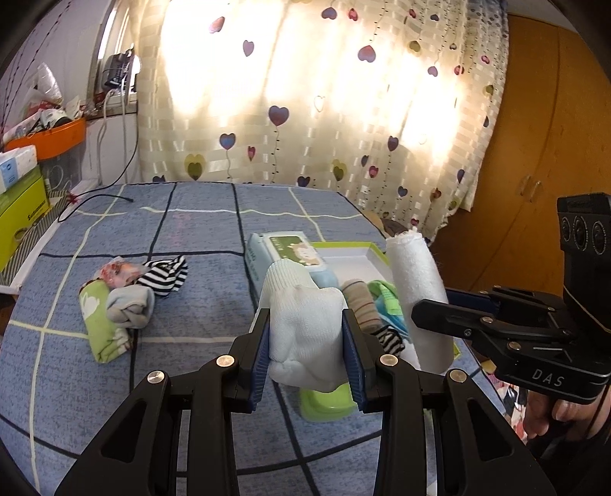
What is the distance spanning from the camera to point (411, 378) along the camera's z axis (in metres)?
0.07

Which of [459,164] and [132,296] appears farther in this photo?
[459,164]

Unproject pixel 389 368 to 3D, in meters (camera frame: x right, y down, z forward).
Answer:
(0.030, 0.042, 0.072)

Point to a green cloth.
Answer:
[100, 321]

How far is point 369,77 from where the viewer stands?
22.86 inches

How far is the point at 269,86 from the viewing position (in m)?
0.57

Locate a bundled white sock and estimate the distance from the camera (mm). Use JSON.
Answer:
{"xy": [301, 301], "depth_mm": 108}

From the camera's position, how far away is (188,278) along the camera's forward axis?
12.63 inches

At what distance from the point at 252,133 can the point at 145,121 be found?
314 millimetres

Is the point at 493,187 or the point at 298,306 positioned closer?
the point at 298,306

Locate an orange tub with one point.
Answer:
(49, 140)

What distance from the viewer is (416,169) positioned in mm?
883

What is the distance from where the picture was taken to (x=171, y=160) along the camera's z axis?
547mm

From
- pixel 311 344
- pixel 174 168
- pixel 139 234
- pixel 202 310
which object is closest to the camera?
pixel 311 344

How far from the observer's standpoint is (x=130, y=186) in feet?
1.60

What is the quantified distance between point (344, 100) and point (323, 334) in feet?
2.44

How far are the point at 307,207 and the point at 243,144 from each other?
26.5cm

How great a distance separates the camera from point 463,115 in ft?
2.31

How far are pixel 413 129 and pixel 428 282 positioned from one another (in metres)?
0.90

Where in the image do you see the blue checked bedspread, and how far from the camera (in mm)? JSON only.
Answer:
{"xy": [190, 236], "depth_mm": 393}

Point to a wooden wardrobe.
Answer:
[536, 133]

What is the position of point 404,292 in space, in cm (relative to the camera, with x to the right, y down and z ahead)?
(6.4, 2.8, 14.1)
